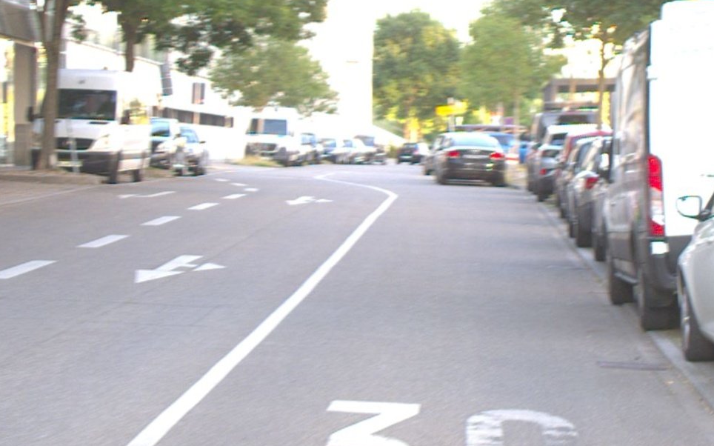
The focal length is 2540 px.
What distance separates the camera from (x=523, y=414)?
14973 mm

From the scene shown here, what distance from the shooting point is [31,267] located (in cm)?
2755

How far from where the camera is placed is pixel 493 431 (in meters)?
14.0

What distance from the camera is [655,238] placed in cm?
2121

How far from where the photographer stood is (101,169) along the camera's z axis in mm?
54930

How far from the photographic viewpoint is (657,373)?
18.0 meters

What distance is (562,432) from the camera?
1416 centimetres

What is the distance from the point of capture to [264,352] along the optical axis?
18478 millimetres

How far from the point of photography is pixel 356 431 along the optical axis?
1374 cm
